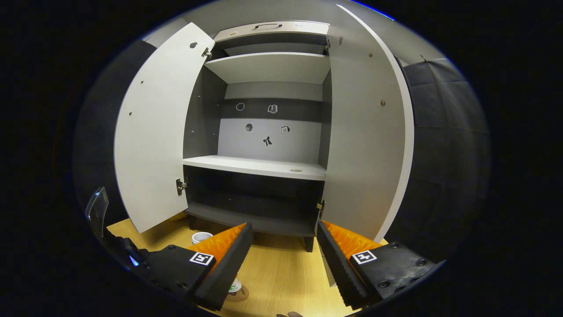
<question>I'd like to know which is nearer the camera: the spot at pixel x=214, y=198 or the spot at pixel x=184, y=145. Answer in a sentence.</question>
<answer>It looks like the spot at pixel x=184, y=145 is nearer.</answer>
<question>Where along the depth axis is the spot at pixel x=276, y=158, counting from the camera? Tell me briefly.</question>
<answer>Maybe 62.6 centimeters.</answer>
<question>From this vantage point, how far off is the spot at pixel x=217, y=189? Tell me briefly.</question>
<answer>Somewhere near 66.9 centimeters.</answer>
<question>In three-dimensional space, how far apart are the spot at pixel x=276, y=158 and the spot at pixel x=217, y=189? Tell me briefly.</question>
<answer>Roughly 36.0 centimeters in a straight line.</answer>
